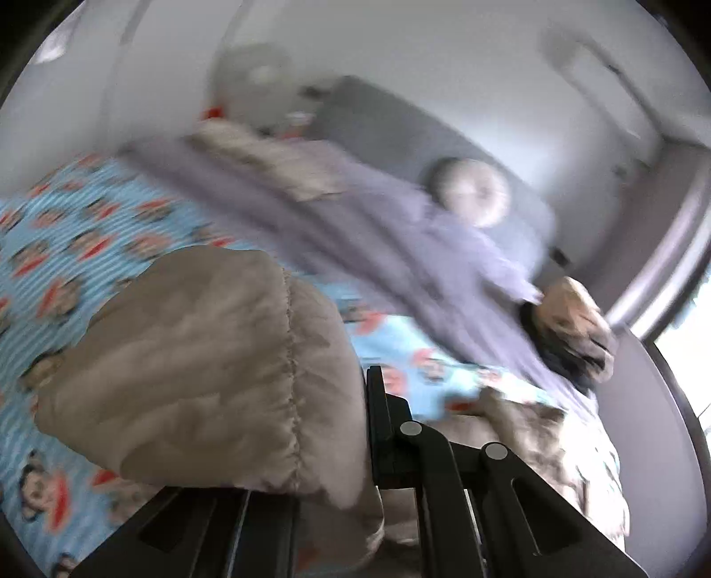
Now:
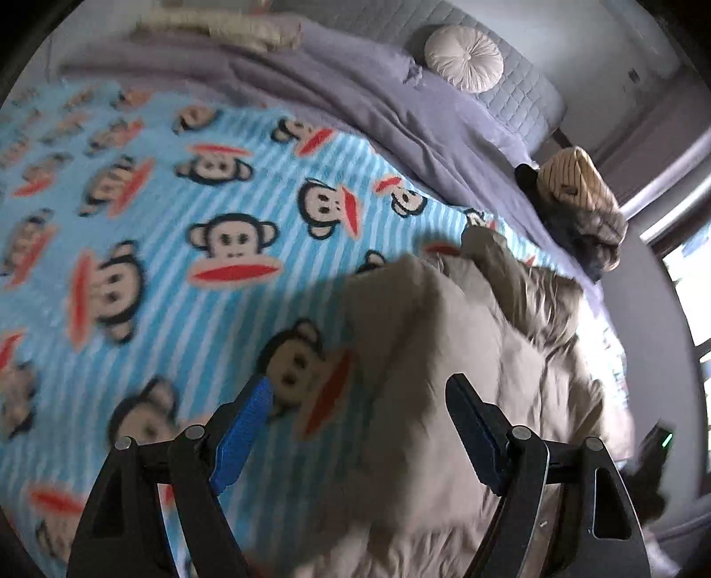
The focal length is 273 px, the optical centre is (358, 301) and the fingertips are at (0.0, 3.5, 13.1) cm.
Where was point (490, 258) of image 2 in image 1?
[489, 412]
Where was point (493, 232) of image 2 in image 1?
[491, 390]
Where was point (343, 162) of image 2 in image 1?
[391, 342]
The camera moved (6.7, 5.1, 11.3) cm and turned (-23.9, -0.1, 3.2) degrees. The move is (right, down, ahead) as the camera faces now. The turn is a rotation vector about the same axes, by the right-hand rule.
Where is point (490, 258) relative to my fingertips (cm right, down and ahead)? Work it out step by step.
Match in image 1: (489, 412)
Lens distortion: too large to triangulate
Estimated depth ≈ 27.8 cm
Right of the camera ≈ 14.8 cm
Down from the camera ≈ -4.8 cm
From the fingertips = (right, down, depth) - fingertips = (14.8, -4.8, 27.8) - (0.0, 3.5, 13.1) = (14.8, -8.3, 14.7) cm
Would closing now pinch that exact spot? no
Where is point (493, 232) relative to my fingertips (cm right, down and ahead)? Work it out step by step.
Match in image 1: (491, 390)
Lens distortion: too large to triangulate
Estimated depth ≈ 29.4 cm
Right of the camera ≈ 16.3 cm
Down from the camera ≈ -8.4 cm
From the fingertips = (right, down, depth) - fingertips = (16.3, -8.4, 29.4) - (0.0, 3.5, 13.1) = (16.3, -11.9, 16.3) cm
Would closing now pinch that exact spot? no
